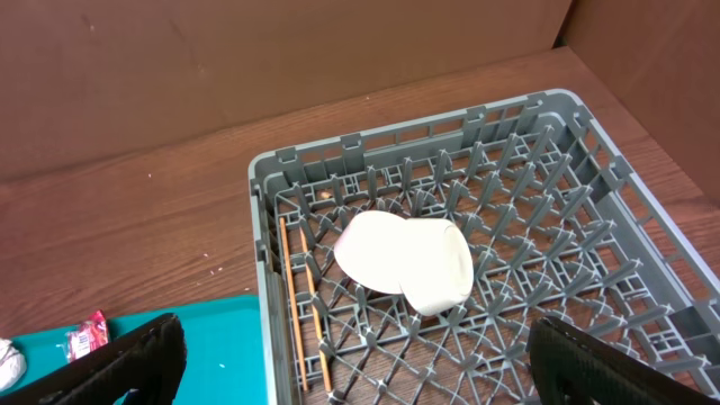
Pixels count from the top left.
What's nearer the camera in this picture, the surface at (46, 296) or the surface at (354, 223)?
The surface at (354, 223)
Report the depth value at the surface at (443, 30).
0.63 m
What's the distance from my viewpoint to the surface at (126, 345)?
0.07 m
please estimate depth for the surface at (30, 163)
0.65 m
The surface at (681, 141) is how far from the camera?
0.55 m
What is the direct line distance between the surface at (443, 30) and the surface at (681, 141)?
0.41 m
